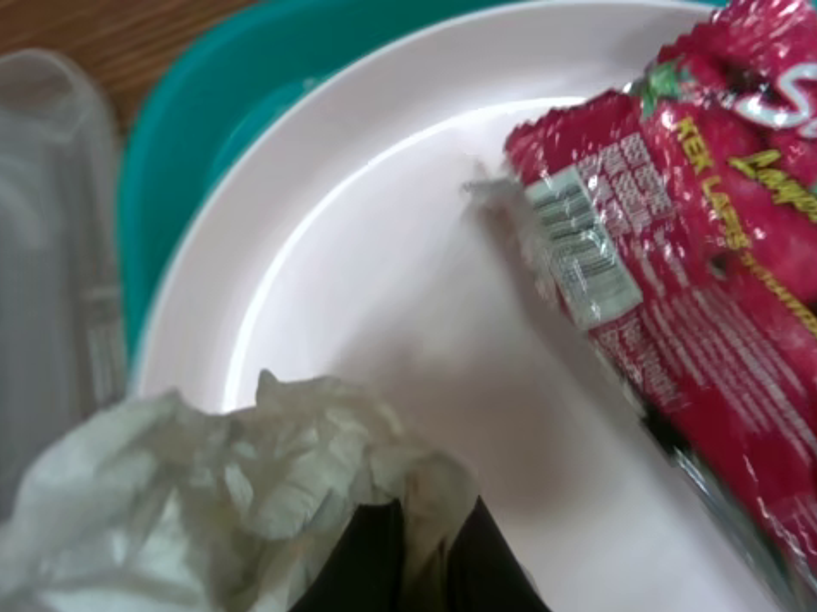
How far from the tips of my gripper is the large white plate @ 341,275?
59 mm
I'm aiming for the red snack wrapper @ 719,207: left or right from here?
right
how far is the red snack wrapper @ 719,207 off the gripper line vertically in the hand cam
up 44 mm
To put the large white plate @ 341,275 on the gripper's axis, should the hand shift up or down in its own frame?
up
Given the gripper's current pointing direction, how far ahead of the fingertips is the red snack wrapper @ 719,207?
31 mm
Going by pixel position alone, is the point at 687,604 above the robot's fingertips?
no
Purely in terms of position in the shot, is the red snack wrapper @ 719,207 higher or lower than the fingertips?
higher
